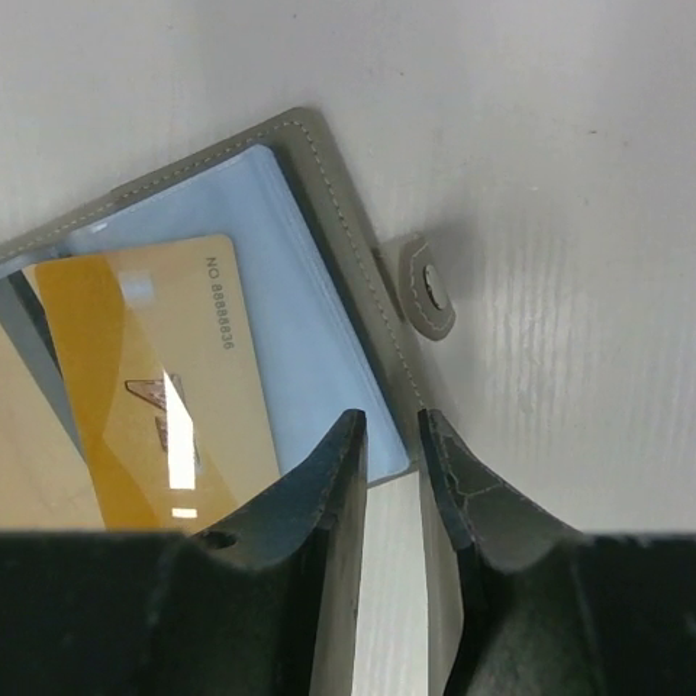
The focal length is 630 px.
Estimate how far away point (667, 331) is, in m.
0.174
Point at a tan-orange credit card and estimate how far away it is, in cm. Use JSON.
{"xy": [145, 308], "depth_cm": 16.8}
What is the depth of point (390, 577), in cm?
19.5
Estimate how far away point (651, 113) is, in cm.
16.1
